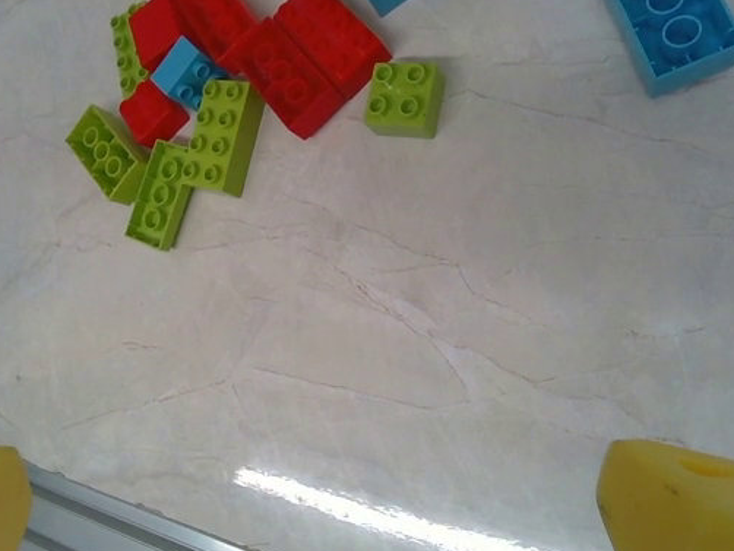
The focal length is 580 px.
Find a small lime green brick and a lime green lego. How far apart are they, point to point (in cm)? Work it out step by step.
Small lime green brick: pixel (164, 196), depth ≈ 35.5 cm
Lime green lego: pixel (407, 89), depth ≈ 27.6 cm
Difference in the image plane ≈ 14.2 cm
Depth difference = 35.5 - 27.6 = 7.9 cm
Total distance = sqrt(difference in the image plane^2 + depth difference^2) = sqrt(14.2^2 + 7.9^2) = 16.2 cm
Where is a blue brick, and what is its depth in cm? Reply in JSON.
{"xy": [683, 35], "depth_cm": 22.6}
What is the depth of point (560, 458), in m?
0.241
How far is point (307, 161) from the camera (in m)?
0.318
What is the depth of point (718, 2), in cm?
21.4
